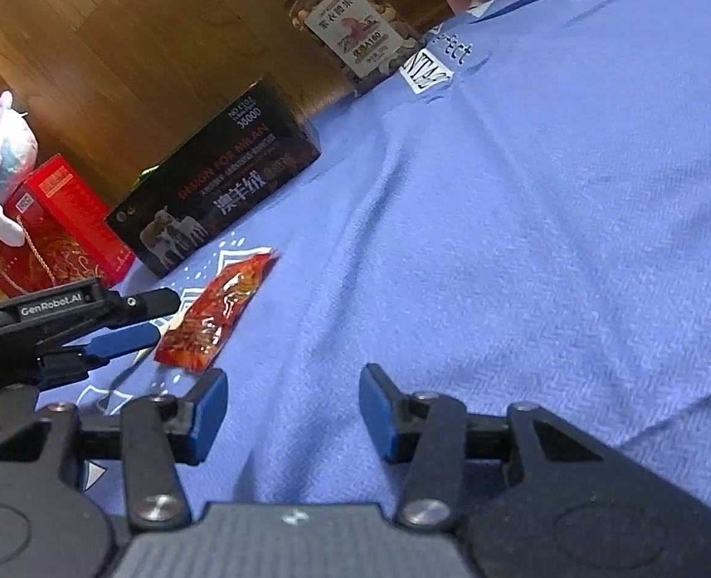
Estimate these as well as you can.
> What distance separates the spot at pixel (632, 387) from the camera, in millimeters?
102 mm
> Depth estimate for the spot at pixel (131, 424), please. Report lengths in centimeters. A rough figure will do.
8 cm
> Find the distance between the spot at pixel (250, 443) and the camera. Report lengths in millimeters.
176 mm
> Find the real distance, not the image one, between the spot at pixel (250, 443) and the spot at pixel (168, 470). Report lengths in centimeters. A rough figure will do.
12 cm
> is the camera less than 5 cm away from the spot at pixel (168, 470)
nope
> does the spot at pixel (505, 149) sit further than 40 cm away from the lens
nope
